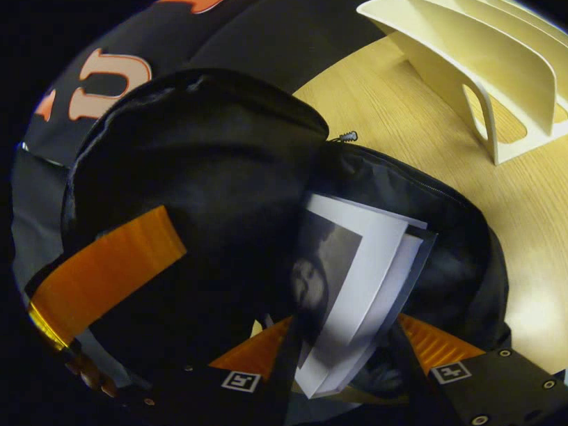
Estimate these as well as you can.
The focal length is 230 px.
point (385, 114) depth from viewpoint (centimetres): 29.1
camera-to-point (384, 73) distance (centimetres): 31.1
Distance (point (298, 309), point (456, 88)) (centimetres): 25.2
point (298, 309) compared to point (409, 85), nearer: point (298, 309)
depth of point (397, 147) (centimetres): 26.4
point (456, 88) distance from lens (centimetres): 12.6
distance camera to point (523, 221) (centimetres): 12.1
